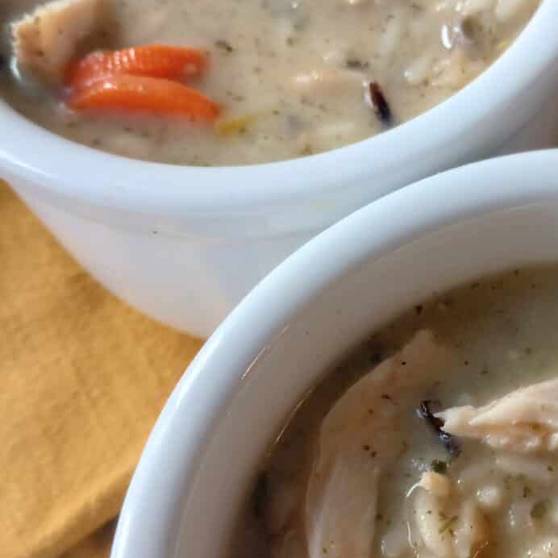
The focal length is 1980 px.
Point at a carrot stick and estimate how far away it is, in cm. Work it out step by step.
Pixel: (143, 97)
Edges: (69, 92), (218, 106)
Size in the image = sqrt((218 - 69)^2 + (106 - 92)^2) = 150 px
True size: about 2.2 cm
Distance = focal length * true size / size in the image = 1980 * 2.2 / 150 = 29.0 cm
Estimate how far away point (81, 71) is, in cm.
29.4
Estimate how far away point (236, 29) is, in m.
0.299
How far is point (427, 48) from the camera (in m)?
0.297
